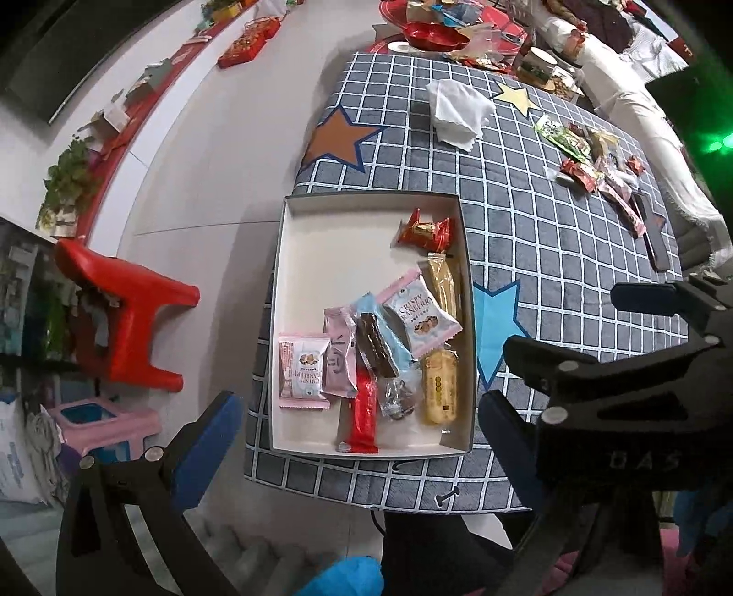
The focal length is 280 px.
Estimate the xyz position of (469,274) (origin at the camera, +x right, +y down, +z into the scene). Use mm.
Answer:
(117, -41, 285)

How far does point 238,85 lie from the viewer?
1.153m

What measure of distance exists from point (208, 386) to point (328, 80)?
1544 mm

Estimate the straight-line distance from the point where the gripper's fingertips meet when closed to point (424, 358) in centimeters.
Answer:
17.5

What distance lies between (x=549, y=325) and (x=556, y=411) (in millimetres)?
309

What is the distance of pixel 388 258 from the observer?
32.5cm

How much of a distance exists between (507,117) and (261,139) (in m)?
1.073

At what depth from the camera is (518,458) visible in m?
0.073

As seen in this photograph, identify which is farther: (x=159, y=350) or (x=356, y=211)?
(x=159, y=350)

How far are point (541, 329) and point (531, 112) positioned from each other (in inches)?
17.06

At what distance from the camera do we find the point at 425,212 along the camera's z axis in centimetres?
33.2

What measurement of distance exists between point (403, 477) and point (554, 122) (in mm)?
653

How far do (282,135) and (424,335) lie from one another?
1175mm

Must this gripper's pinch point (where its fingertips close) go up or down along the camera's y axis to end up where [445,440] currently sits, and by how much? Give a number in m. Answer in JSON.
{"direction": "down", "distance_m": 0.107}

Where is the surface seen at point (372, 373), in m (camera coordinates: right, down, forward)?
(0.013, 0.062, 0.283)

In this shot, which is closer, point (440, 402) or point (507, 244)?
point (440, 402)

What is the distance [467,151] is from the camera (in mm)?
349

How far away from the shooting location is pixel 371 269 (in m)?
0.324

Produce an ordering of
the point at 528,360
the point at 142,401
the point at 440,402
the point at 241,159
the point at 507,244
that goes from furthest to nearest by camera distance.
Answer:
the point at 241,159
the point at 142,401
the point at 507,244
the point at 440,402
the point at 528,360

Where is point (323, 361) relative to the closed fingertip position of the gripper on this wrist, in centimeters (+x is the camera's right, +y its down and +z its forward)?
(-3.9, 1.6, 16.1)

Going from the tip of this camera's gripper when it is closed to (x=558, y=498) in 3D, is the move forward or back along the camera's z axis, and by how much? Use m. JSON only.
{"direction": "back", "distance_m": 0.081}

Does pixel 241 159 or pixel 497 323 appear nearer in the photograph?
pixel 497 323

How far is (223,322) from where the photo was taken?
0.917 meters

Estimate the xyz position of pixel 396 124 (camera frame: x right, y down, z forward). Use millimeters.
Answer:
(57, -294, 369)

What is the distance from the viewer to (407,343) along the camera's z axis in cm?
29.5

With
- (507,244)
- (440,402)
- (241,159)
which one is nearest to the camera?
(440,402)

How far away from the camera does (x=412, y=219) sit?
1.022 feet
